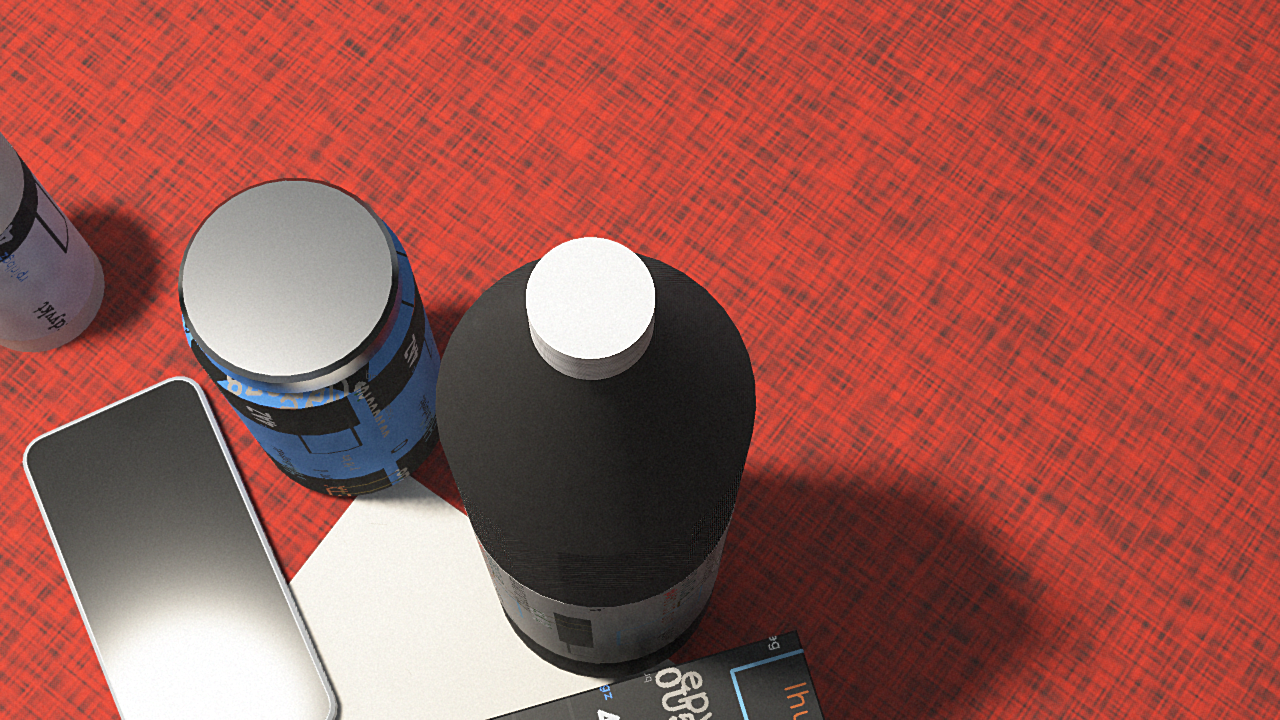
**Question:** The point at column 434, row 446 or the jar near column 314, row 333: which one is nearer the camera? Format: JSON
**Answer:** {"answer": "jar near column 314, row 333"}

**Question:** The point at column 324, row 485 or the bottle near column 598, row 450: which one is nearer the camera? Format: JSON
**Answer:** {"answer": "bottle near column 598, row 450"}

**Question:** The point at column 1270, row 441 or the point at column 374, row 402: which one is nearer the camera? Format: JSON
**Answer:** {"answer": "point at column 374, row 402"}

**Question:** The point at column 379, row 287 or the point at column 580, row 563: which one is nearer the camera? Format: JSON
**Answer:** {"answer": "point at column 580, row 563"}

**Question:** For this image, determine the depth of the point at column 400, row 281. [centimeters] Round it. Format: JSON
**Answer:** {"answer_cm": 59}

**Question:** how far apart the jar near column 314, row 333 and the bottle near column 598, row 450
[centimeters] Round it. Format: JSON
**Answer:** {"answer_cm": 17}

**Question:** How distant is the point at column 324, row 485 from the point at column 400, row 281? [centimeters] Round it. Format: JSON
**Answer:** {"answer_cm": 13}

